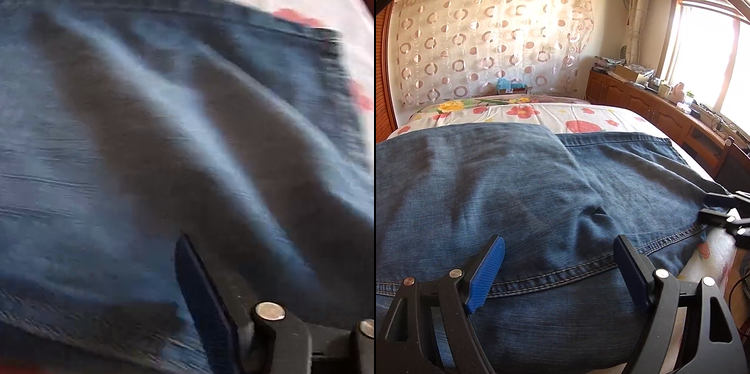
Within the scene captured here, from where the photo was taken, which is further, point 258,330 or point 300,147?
point 300,147

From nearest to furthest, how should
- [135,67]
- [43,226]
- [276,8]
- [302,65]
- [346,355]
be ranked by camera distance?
[346,355] < [43,226] < [135,67] < [302,65] < [276,8]

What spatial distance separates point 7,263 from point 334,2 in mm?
393

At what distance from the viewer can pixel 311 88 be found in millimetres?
247

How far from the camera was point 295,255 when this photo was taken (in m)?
0.165

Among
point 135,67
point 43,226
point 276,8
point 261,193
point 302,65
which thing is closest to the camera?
point 43,226

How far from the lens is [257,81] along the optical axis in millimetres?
237

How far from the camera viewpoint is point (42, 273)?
13.9 centimetres

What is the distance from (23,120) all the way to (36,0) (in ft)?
0.388

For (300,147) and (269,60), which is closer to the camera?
(300,147)

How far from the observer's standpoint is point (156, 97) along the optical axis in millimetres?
200

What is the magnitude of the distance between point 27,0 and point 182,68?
0.413 ft

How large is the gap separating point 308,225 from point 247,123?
0.216 ft

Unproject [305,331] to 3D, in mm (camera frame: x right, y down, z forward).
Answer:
(29, 33, 82)

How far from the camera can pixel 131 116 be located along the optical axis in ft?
0.626

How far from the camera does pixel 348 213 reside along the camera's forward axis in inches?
6.65

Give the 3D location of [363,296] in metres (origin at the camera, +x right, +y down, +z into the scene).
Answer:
(0.083, 0.049, 0.156)

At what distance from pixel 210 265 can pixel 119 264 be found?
0.191 ft

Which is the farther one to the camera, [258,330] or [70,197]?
[70,197]

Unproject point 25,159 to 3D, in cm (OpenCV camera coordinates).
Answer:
(-7.5, -1.2, 16.7)

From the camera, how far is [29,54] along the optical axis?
0.211 m

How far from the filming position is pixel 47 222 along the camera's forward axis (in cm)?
15.2

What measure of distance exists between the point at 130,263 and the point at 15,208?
0.054 m
